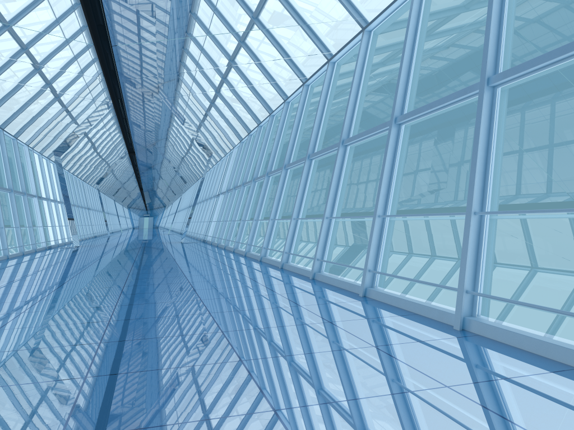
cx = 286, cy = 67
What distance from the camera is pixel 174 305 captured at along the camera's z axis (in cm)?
557

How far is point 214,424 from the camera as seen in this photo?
228cm

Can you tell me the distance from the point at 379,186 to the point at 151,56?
14.4 ft

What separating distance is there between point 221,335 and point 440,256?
36.8 m

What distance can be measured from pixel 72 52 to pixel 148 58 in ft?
4.00

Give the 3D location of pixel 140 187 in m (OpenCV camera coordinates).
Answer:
(-11.63, 9.54, 37.67)

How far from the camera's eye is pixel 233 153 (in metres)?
23.9

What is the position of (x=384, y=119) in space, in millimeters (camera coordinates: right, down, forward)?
(7634, 4107, 37255)

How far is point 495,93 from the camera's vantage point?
4.80m

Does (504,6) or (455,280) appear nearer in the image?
(504,6)

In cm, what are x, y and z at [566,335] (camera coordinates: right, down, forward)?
(2429, 2331, 4126)

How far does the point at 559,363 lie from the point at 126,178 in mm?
29711

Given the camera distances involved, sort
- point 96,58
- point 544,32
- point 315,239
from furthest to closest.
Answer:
point 544,32, point 315,239, point 96,58

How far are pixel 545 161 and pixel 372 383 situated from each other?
5045 cm

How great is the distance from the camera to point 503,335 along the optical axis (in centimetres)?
358

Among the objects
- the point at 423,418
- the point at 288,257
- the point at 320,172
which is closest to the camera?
the point at 423,418

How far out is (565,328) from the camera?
41.4 m

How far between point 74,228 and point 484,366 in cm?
2369

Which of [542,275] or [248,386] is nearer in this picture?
[248,386]

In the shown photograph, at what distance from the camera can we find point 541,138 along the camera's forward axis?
154 feet

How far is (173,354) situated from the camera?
3526mm

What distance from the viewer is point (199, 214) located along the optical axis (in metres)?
23.1

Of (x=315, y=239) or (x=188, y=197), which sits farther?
(x=188, y=197)
